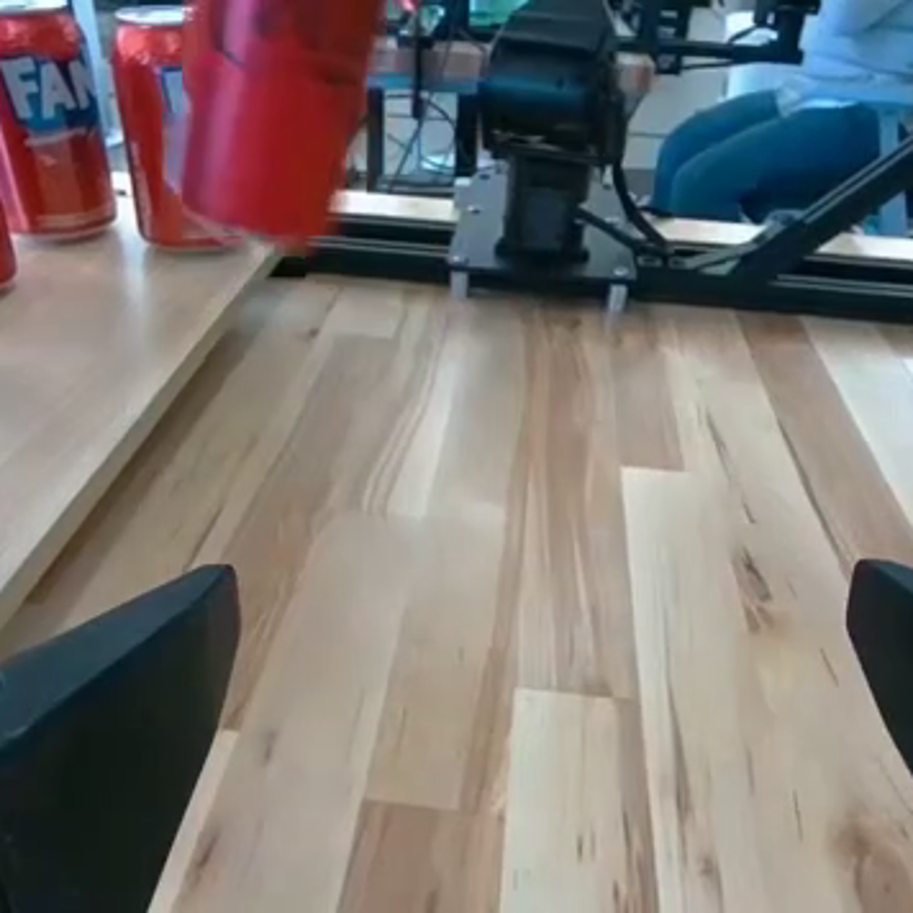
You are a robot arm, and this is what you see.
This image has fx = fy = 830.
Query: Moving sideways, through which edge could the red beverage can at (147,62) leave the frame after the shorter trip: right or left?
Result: Left
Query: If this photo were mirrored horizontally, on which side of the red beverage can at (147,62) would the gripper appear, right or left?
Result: Left
